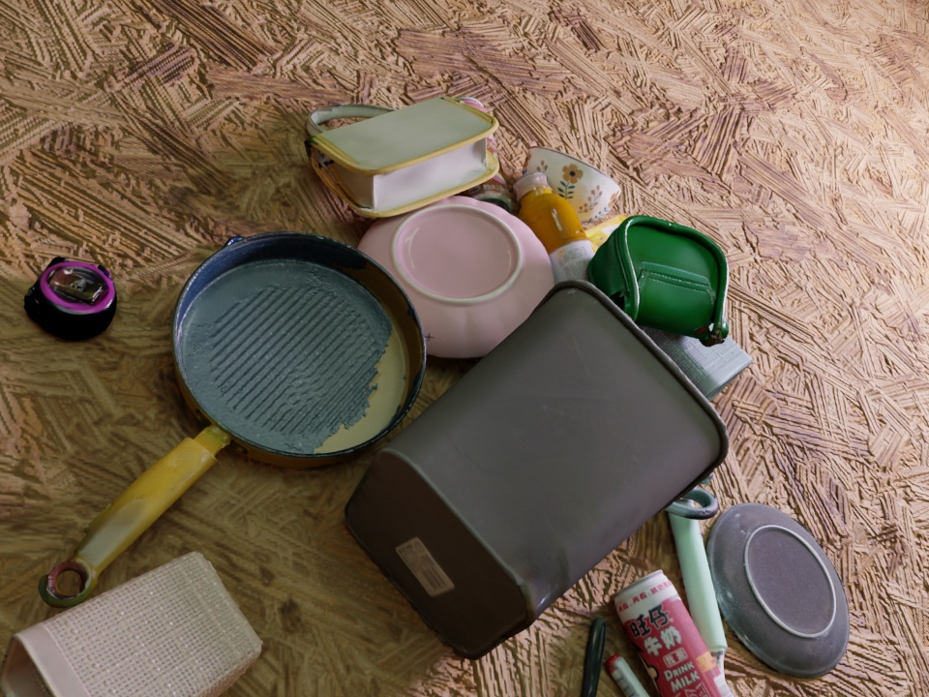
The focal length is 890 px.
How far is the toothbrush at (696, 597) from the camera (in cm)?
79.6
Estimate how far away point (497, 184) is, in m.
0.930
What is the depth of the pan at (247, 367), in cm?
65.2
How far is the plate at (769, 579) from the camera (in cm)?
86.9
